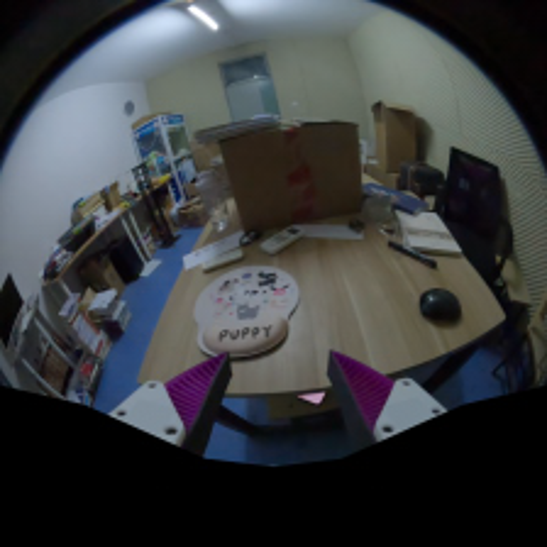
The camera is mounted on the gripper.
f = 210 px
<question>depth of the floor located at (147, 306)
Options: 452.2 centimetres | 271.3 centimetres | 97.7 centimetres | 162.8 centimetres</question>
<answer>162.8 centimetres</answer>
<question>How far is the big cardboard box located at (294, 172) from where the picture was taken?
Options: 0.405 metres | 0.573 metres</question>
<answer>0.573 metres</answer>
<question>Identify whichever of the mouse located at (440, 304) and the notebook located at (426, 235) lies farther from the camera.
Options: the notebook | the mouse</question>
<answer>the notebook</answer>
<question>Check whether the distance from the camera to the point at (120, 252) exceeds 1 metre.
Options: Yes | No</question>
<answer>Yes</answer>
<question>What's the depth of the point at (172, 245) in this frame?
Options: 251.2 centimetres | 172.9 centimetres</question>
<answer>251.2 centimetres</answer>
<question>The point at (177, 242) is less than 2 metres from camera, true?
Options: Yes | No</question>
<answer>No</answer>
